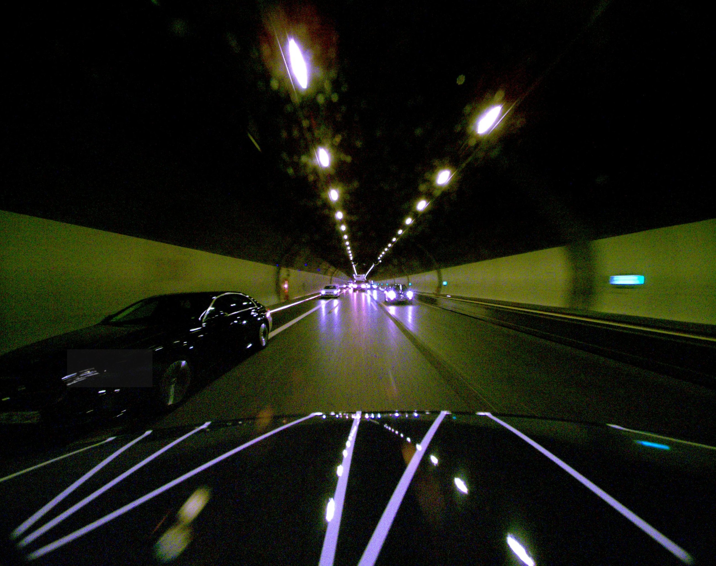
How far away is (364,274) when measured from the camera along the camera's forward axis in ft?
160

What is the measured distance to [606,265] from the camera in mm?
10160

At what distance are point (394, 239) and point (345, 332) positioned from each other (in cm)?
2737

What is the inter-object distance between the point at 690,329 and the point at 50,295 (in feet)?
52.0

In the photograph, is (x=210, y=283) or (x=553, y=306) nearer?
(x=210, y=283)

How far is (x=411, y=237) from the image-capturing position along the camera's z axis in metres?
30.4

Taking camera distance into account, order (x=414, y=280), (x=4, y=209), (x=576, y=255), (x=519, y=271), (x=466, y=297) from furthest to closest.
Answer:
1. (x=414, y=280)
2. (x=466, y=297)
3. (x=519, y=271)
4. (x=576, y=255)
5. (x=4, y=209)

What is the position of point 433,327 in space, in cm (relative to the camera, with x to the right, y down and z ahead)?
(260, 147, 881)

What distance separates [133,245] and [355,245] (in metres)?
35.8

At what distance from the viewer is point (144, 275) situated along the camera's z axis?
314 inches

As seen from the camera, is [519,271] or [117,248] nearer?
[117,248]

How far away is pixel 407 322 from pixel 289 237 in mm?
12675

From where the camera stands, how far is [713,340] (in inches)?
235

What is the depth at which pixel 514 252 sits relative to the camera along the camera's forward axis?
15.7 metres

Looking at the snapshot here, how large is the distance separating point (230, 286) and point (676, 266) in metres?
17.6

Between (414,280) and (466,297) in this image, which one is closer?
(466,297)

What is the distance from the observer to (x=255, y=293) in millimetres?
16351

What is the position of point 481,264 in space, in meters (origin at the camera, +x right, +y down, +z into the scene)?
(9.89, -1.74, 20.28)

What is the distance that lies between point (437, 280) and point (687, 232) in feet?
82.5

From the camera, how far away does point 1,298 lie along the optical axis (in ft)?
15.6

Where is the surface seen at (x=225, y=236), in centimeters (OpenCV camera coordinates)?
(-625, -227, 1173)

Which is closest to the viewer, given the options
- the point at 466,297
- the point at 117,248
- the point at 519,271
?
the point at 117,248

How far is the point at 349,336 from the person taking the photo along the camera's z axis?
26.2 ft
